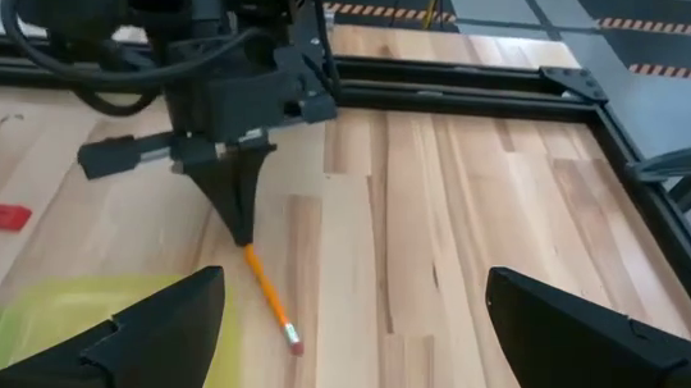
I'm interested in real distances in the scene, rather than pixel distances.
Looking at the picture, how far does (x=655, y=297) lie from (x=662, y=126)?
6.899 ft

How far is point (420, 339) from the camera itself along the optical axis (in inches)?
11.53

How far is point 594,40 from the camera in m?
2.542

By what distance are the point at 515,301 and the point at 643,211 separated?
1.264 feet

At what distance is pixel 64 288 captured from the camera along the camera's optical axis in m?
0.282

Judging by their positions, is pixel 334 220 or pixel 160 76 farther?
pixel 334 220

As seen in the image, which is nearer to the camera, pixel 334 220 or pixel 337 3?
pixel 334 220

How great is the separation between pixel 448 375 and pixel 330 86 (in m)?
0.301

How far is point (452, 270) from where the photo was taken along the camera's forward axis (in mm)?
335

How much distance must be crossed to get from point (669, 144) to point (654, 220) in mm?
1934

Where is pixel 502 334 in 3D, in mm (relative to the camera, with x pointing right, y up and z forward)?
(38, -34, 101)

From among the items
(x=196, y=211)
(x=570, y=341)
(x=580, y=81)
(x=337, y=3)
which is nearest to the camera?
(x=570, y=341)

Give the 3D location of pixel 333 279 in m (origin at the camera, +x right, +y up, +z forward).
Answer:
(-0.010, -0.066, 0.316)

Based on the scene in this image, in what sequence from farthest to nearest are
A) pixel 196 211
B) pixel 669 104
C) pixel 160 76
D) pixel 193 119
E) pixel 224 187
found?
pixel 669 104 → pixel 196 211 → pixel 224 187 → pixel 193 119 → pixel 160 76

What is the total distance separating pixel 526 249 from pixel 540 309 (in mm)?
295

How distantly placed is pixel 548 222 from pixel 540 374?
32.7 centimetres

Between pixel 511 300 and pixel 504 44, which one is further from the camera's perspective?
pixel 504 44

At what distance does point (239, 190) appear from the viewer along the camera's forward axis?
0.998 ft

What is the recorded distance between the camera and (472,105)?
18.66 inches

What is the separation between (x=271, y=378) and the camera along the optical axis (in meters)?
0.262

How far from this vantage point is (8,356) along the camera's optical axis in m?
0.230

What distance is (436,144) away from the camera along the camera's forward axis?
0.440m

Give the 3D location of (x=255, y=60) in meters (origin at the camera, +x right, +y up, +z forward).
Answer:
(-0.057, 0.083, 0.262)
